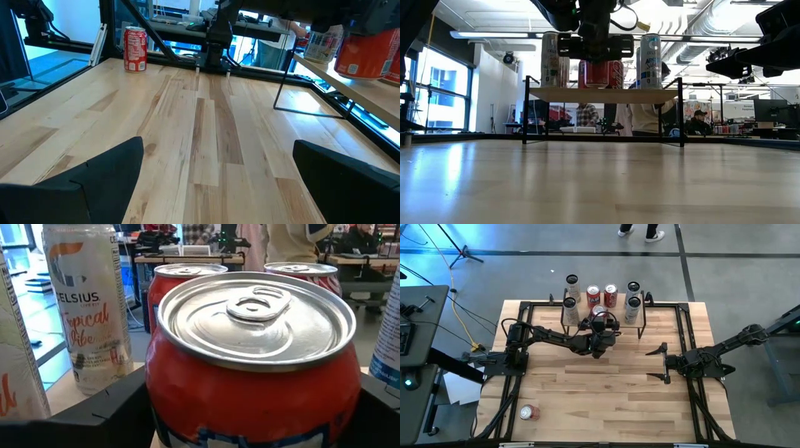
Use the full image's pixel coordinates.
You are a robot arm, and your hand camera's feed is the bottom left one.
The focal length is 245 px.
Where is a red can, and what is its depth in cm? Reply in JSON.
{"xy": [254, 378], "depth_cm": 5.8}
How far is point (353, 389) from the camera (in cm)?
6.6
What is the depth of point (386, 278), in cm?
309.0
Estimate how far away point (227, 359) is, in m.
0.058
